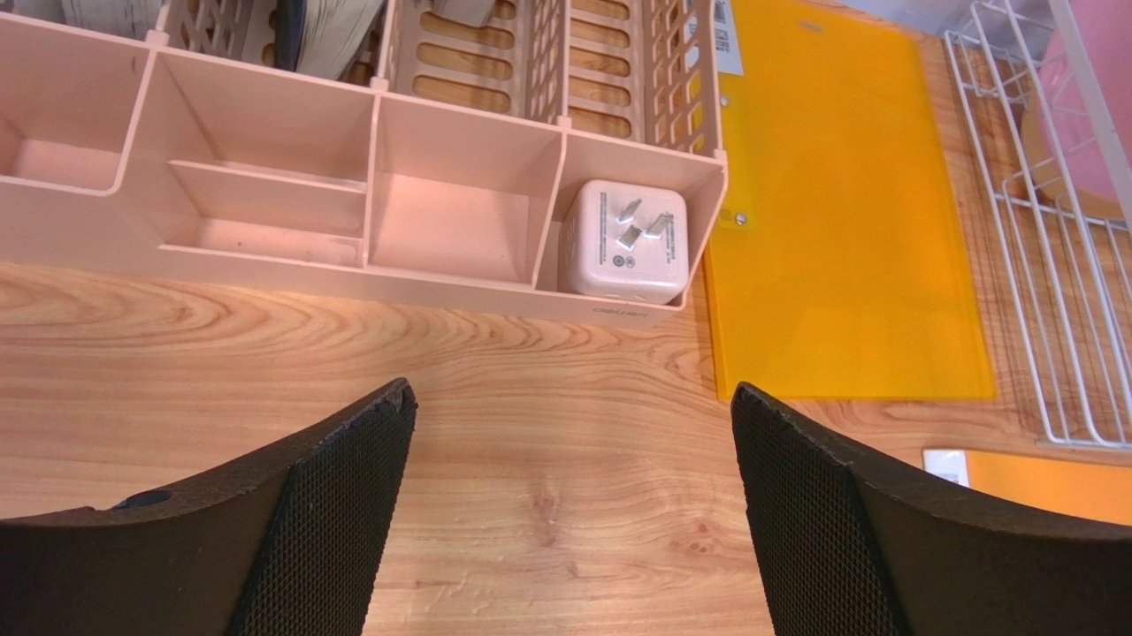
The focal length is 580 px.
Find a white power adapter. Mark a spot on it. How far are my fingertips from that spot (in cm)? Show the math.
Where the fingertips would meet: at (571, 397), depth ≈ 14.9 cm
White power adapter: at (623, 239), depth ≈ 28.0 cm
Forward = object depth - fingertip depth = 28.0 - 14.9 = 13.1 cm
Right of the fingertips ≈ 2.5 cm
Down from the fingertips ≈ -6.0 cm
Total distance = √(forward² + right² + down²) = √(13.1² + 2.5² + (-6.0)²) = 14.6 cm
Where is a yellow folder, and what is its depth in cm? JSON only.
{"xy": [843, 306], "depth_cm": 38.2}
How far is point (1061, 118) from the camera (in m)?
0.428
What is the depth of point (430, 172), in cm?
29.0
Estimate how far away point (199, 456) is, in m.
0.258
